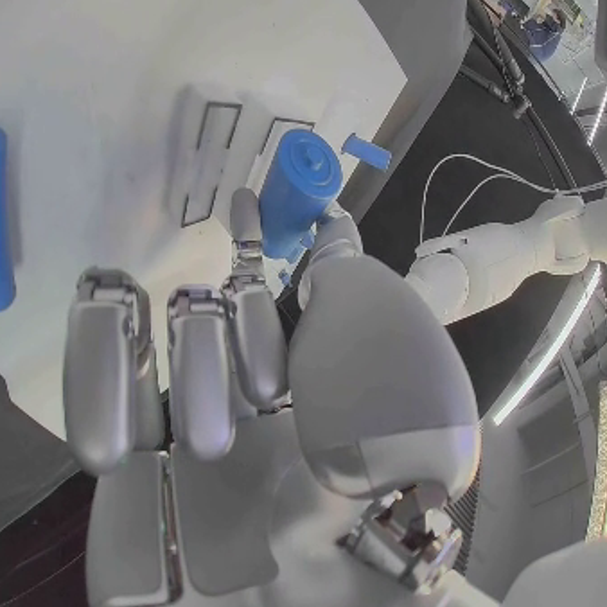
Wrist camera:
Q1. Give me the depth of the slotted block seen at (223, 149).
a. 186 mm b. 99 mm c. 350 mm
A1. b. 99 mm

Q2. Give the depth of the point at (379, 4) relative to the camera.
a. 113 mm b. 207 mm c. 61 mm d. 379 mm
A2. a. 113 mm

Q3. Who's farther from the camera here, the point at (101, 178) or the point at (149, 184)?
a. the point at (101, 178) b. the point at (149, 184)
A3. b. the point at (149, 184)

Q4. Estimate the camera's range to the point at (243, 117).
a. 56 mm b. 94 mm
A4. b. 94 mm

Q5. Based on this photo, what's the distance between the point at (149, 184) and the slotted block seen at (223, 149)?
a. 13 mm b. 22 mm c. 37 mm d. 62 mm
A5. c. 37 mm

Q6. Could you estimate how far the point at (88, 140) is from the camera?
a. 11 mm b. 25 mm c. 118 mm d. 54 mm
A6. d. 54 mm

